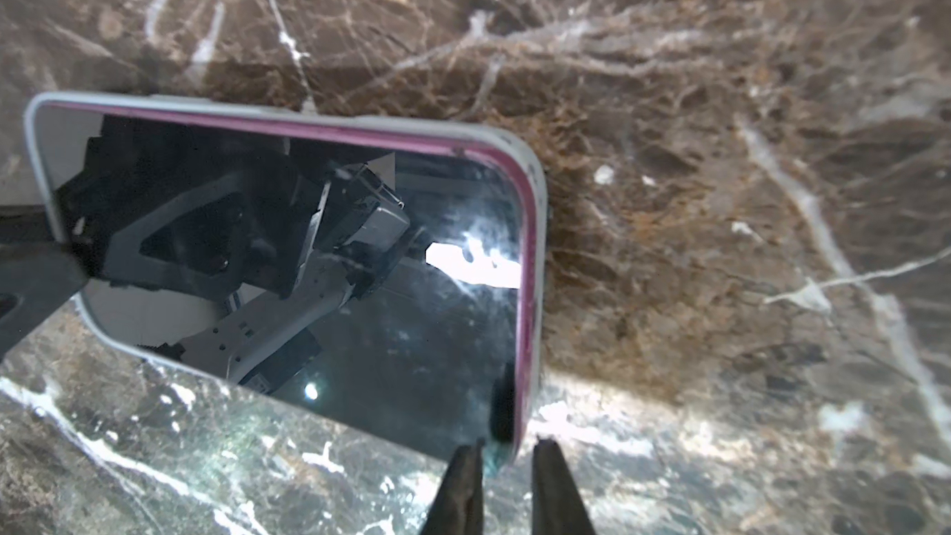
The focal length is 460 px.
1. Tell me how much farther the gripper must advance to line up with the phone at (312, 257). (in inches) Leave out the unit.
1.2
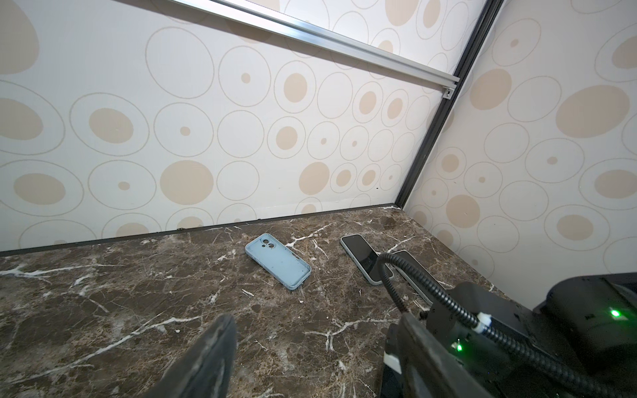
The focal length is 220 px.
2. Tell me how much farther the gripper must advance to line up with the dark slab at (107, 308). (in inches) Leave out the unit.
7.1
